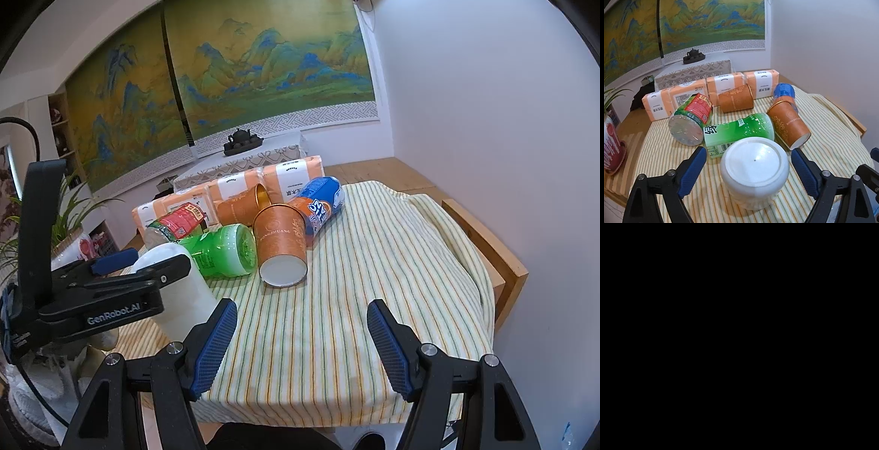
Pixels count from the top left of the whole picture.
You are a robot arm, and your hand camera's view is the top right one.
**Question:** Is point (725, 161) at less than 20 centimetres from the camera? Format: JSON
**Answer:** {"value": true}

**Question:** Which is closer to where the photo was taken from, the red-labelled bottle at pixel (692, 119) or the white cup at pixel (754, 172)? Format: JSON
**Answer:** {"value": "white cup"}

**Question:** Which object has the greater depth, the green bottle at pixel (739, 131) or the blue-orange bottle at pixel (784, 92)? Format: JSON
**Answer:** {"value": "blue-orange bottle"}

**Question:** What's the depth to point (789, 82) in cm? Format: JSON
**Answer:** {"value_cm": 131.8}

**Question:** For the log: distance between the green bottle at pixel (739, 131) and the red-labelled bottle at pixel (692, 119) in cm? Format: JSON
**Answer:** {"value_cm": 8.6}

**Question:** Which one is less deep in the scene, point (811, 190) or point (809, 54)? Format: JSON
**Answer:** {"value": "point (811, 190)"}

